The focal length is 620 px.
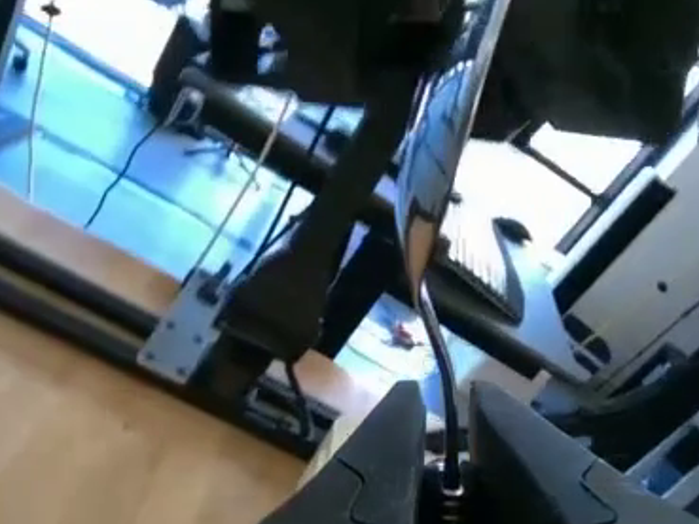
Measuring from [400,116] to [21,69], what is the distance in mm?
2737

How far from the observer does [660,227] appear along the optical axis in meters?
3.164

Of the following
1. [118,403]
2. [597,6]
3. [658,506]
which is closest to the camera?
[658,506]

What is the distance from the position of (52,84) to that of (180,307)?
258.4cm

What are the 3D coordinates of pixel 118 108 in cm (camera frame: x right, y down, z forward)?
(-108.9, -72.2, 301.0)

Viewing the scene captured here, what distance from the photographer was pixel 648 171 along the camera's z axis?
7.538 ft

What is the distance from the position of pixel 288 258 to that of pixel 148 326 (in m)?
0.174

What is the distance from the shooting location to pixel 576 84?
0.150 metres

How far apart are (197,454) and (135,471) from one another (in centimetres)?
6.1

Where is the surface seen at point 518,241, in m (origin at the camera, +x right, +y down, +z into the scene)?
(0.402, -0.049, 1.445)

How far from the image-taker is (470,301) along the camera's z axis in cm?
99.8

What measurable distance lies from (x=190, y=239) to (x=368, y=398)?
73.31 inches

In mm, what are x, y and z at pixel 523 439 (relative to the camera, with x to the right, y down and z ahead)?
(23, 23, 78)

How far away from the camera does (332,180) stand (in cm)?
53.2

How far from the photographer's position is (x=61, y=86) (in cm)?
287.1

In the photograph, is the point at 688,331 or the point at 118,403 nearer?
the point at 118,403

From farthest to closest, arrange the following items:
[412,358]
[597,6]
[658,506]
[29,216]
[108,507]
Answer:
[412,358], [29,216], [108,507], [597,6], [658,506]

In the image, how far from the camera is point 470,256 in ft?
3.452

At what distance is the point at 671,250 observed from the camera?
320.5 cm

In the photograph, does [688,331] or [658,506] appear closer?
[658,506]

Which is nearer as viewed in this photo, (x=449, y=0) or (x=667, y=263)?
(x=449, y=0)

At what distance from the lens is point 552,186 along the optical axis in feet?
11.241

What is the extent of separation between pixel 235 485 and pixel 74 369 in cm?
17.4
